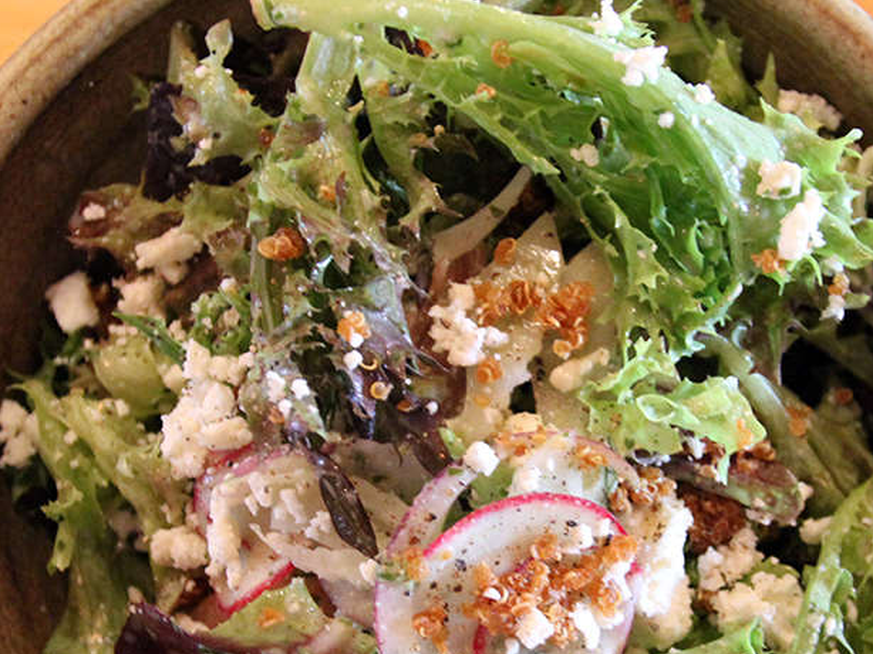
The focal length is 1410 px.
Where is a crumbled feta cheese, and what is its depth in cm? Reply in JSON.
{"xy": [761, 607], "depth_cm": 20.8}
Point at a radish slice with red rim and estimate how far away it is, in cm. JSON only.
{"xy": [451, 604], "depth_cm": 20.5}
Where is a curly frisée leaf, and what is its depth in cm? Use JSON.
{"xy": [627, 167], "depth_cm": 20.6}
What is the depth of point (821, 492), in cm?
22.4
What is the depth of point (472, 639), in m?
0.206
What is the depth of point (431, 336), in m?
0.205
